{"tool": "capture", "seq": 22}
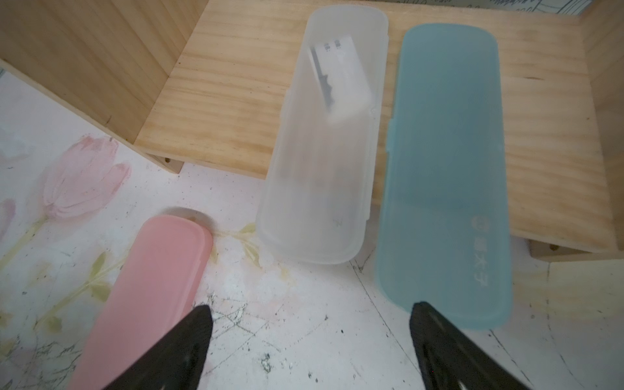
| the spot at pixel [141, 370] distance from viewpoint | 6.5 cm |
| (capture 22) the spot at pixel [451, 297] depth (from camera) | 12.2 cm |
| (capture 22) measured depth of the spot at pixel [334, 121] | 16.9 cm |
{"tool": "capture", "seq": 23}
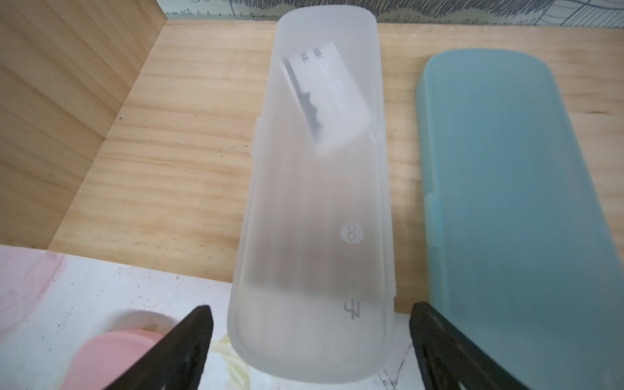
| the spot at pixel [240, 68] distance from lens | 17.5 cm |
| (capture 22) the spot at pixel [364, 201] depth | 14.6 cm |
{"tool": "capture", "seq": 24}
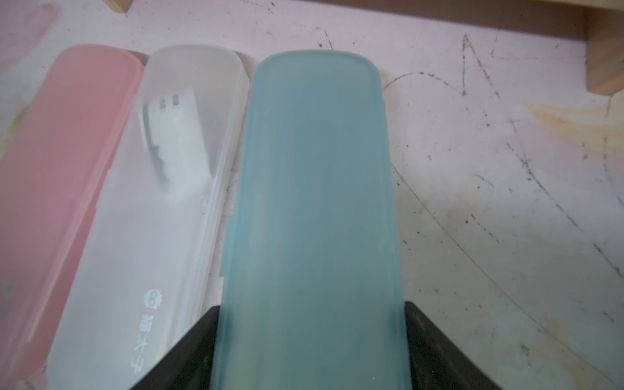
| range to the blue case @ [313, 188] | 10.2 cm |
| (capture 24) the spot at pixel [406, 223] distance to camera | 14.1 cm |
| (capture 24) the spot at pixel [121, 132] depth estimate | 15.1 cm |
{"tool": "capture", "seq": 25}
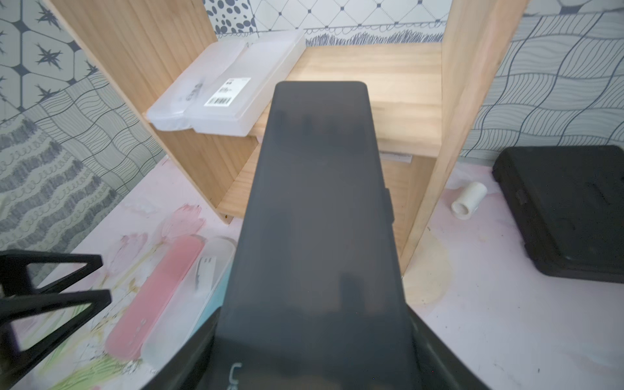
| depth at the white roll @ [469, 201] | 39.7 cm |
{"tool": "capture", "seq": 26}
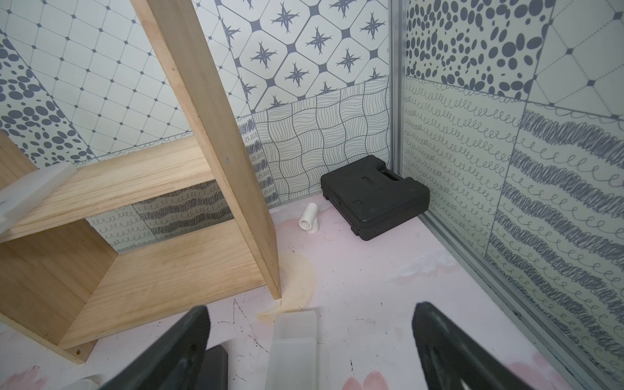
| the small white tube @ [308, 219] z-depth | 52.5 cm |
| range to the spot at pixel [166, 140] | 57.2 cm |
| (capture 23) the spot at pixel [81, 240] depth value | 13.4 cm |
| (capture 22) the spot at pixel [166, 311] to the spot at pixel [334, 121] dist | 21.5 cm |
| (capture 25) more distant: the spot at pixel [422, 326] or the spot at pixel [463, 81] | The spot at pixel [463, 81] |
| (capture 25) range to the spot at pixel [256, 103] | 23.9 cm |
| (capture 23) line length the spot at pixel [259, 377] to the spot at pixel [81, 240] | 14.4 cm |
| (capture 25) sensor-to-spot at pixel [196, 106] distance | 23.6 cm |
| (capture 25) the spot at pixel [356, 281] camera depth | 8.1 cm |
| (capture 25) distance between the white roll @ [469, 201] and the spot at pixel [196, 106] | 45.7 cm |
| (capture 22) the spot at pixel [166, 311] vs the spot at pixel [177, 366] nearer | The spot at pixel [177, 366] |
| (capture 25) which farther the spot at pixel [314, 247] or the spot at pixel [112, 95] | The spot at pixel [112, 95] |
